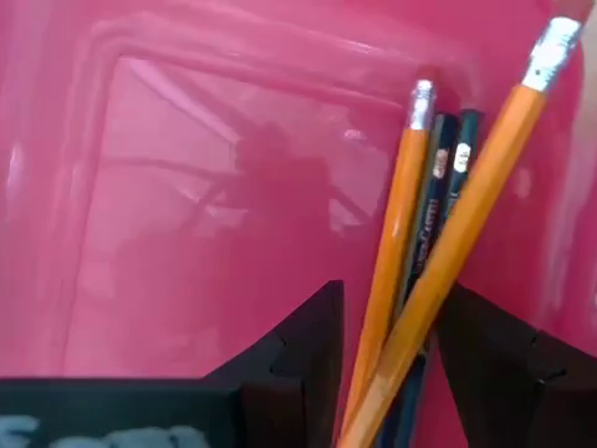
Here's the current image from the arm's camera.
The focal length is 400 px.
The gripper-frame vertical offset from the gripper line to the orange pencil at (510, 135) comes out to 1.7 in up.
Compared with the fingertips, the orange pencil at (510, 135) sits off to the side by 0.9 in to the right.
